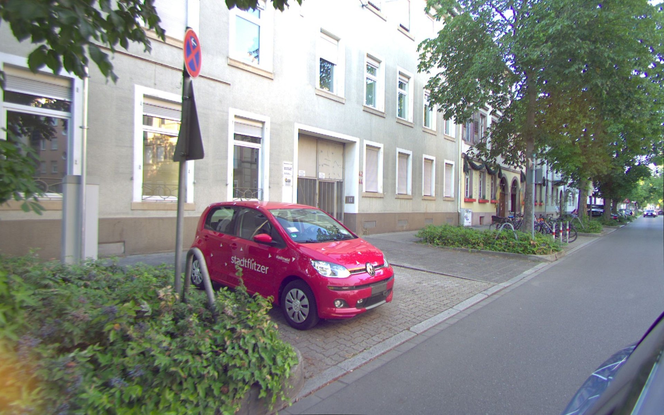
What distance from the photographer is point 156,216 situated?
8.30 m

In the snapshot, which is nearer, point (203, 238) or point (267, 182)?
point (203, 238)

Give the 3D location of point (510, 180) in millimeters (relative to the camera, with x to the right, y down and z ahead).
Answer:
(15169, -1819, 28432)

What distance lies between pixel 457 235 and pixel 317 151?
228 inches

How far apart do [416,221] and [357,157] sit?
5.35 meters

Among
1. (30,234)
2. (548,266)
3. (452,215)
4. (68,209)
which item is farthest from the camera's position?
(452,215)

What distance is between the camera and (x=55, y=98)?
7.03 m

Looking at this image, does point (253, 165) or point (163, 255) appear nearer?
point (163, 255)

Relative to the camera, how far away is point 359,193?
550 inches

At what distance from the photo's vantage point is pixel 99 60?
1.85m

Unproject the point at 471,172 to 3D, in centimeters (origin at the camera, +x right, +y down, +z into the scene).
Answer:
(954, -198, 2273)

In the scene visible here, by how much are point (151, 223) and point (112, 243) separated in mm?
895

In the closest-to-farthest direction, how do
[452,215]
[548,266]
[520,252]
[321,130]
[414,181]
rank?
[548,266], [520,252], [321,130], [414,181], [452,215]

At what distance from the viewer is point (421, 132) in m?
17.5

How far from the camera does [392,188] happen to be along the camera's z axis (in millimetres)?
15706

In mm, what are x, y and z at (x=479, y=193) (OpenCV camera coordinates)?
(10338, -682, 23356)

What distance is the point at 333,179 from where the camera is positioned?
45.0 ft

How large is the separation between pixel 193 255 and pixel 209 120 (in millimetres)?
4574

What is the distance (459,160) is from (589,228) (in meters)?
8.05

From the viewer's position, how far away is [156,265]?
6.89m

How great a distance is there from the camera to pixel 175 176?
884 cm

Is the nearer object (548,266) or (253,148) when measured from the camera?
(548,266)

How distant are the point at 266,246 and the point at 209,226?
5.10ft
